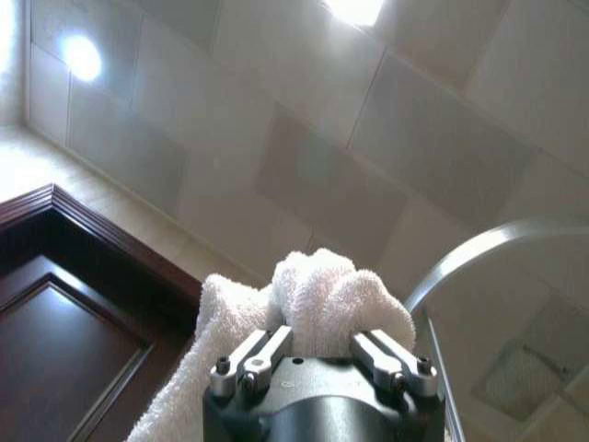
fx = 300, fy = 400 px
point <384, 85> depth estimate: 106.7 centimeters
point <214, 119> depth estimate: 122.1 centimeters
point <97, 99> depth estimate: 130.0 centimeters
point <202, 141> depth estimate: 125.6 centimeters
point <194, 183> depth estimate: 131.2 centimeters
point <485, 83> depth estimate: 100.2 centimeters
